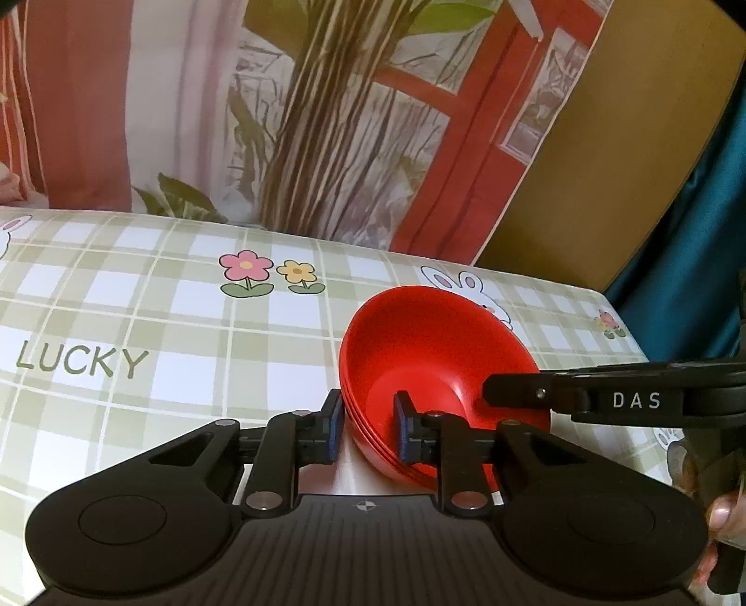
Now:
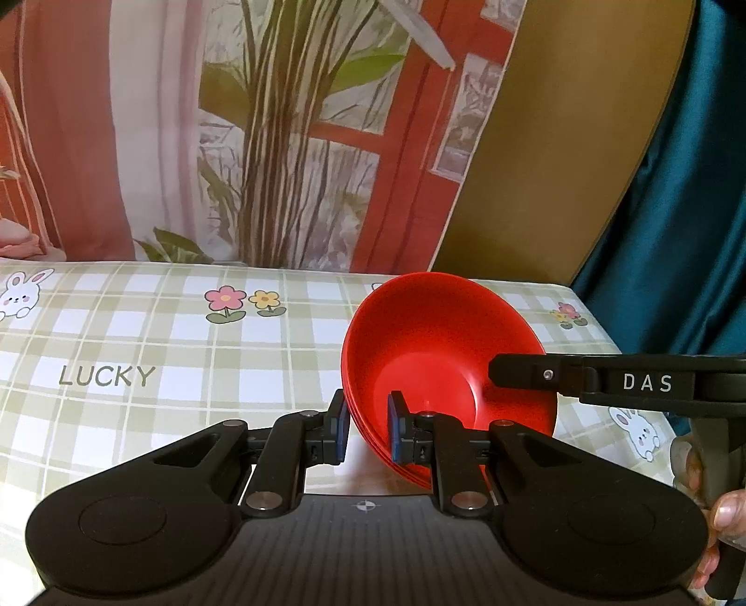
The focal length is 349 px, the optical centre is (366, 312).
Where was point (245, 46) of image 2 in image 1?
out of view
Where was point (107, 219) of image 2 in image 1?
[103, 158]
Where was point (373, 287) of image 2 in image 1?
[423, 271]
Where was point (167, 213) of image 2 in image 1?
[178, 156]
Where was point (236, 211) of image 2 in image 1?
[266, 161]
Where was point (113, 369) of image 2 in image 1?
[89, 351]
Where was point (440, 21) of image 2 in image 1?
out of view
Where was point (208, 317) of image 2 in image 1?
[223, 288]
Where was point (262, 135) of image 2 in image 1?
[316, 71]
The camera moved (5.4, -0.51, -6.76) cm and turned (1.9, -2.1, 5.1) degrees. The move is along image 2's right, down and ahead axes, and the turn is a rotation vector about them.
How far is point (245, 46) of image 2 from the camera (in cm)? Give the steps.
Same point in image 1: out of view, so can't triangulate
Depth by eye ≈ 22.3 cm
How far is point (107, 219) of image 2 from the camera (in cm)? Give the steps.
Same point in image 1: (103, 158)
Lens distortion: too large to triangulate
Depth by eye ≈ 31.1 cm
